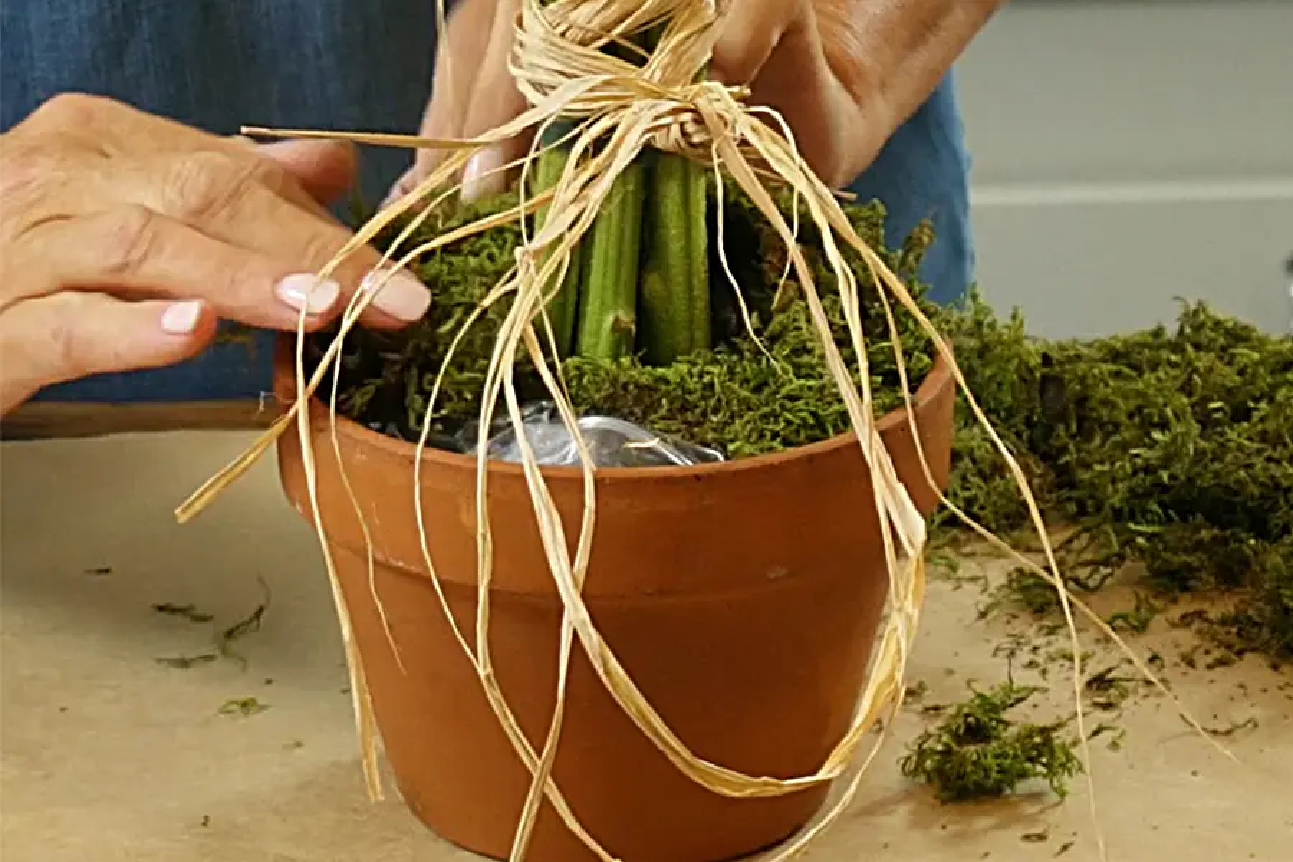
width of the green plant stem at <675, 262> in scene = 0.014 m.
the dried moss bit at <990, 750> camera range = 0.633 m.
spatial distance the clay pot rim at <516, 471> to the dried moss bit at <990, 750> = 0.154 m.
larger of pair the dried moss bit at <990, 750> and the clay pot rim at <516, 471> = The clay pot rim.
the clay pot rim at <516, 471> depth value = 0.556 m.
